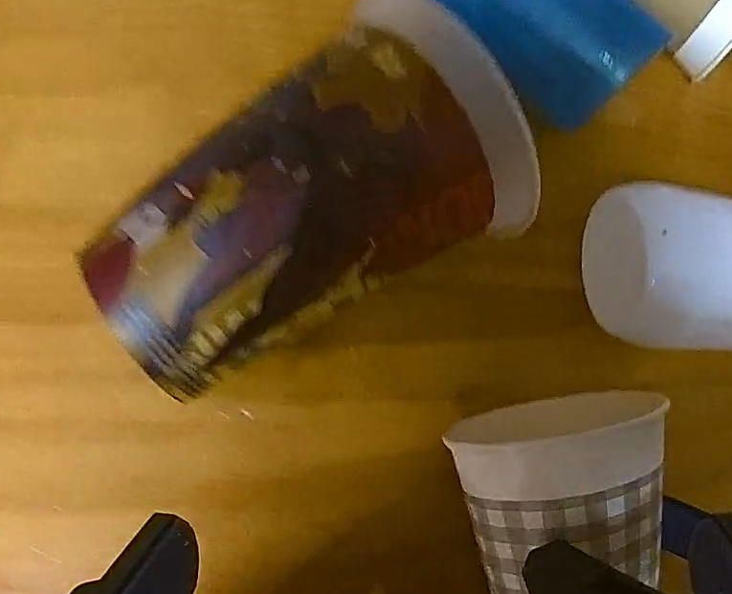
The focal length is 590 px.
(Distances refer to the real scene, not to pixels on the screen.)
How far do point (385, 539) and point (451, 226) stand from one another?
0.11m

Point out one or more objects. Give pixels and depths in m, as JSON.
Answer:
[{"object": "printed cup", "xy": [321, 209], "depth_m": 0.141}, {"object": "blue cup", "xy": [537, 16], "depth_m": 0.202}, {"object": "white cup", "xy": [700, 265], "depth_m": 0.184}]

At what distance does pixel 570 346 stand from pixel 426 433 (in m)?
0.07

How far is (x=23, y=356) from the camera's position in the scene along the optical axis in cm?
17.8

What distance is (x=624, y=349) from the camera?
22.9 centimetres

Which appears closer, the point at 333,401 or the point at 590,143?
the point at 333,401

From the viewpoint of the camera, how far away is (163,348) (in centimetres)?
14.0

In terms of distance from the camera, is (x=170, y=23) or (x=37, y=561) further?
(x=170, y=23)

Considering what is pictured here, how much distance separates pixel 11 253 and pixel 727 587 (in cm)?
22.7

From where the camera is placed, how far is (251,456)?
7.39 inches

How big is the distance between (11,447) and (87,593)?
11.6cm

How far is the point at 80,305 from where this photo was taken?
0.612 ft

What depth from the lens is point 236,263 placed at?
139 mm

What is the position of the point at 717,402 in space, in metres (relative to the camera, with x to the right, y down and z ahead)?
(0.162, 0.047, 0.235)

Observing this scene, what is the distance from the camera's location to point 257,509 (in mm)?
184

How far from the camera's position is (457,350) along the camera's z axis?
21.2 cm

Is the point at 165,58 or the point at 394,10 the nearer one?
the point at 394,10

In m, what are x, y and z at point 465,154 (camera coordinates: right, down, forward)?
(0.025, -0.037, 0.146)
